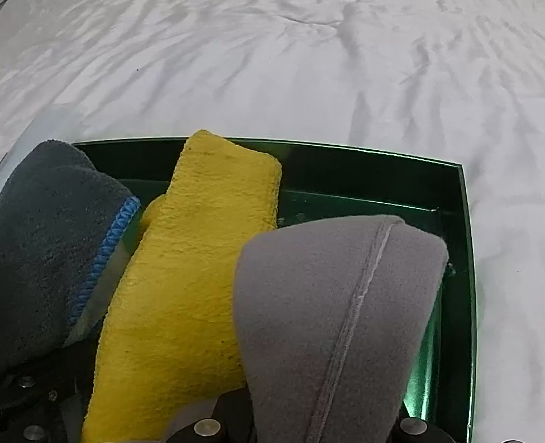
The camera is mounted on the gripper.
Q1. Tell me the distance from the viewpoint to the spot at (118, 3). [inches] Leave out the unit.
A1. 17.4

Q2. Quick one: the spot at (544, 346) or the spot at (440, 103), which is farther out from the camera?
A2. spot at (440, 103)

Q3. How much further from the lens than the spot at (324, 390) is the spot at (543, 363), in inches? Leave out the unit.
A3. 1.2

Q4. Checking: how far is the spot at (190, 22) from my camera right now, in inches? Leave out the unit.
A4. 12.4

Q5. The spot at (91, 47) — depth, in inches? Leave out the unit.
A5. 12.6

